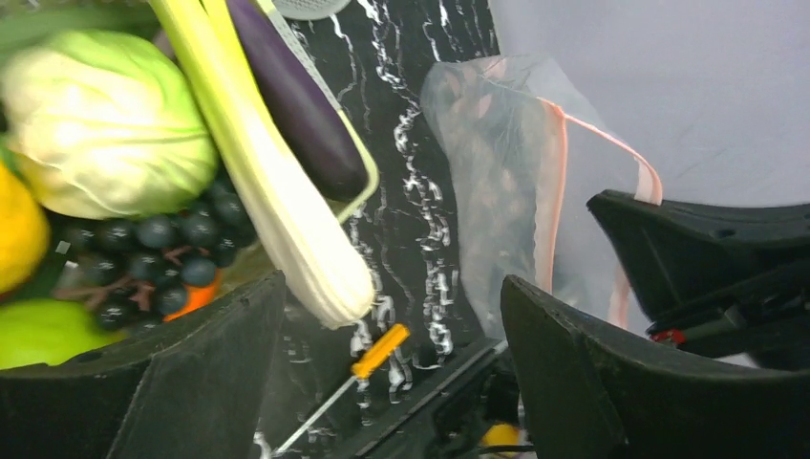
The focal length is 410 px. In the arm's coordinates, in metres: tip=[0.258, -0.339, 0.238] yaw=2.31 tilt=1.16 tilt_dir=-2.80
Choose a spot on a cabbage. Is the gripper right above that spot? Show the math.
Cabbage: at (111, 142)
Spot straight below the gripper: (198, 285)
Gap right in the picture ≈ -0.077 m
Gap up in the picture ≈ 0.062 m
Picture right, in the arm's axes = (cos(yaw), sin(yaw)) = (cos(2.31), sin(2.31)) = (-0.674, 0.739)
Picture up, in the arm's axes = (-sin(yaw), cos(yaw)) = (-0.739, -0.674)
Move = gap right * picture right + gap up * picture up = -0.077 * (-0.674, 0.739) + 0.062 * (-0.739, -0.674) = (0.006, -0.099) m
New position = tip + move = (0.258, -0.339) + (0.006, -0.099) = (0.264, -0.438) m
Length of the move = sqrt(0.006^2 + (-0.099)^2) = 0.099 m
Lined up (within 0.02 m)? 0.099 >= 0.02, so no
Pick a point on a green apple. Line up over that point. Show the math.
Green apple: at (49, 329)
Spot straight below the gripper: (198, 285)
Gap right in the picture ≈ -0.090 m
Gap up in the picture ≈ -0.023 m
Picture right, in the arm's axes = (cos(yaw), sin(yaw)) = (cos(2.31), sin(2.31)) = (-0.674, 0.739)
Picture up, in the arm's axes = (-sin(yaw), cos(yaw)) = (-0.739, -0.674)
Move = gap right * picture right + gap up * picture up = -0.090 * (-0.674, 0.739) + (-0.023) * (-0.739, -0.674) = (0.078, -0.051) m
New position = tip + move = (0.258, -0.339) + (0.078, -0.051) = (0.336, -0.390) m
Length of the move = sqrt(0.078^2 + (-0.051)^2) = 0.093 m
Lined up before the move (within 0.02 m)? 0.093 >= 0.02, so no
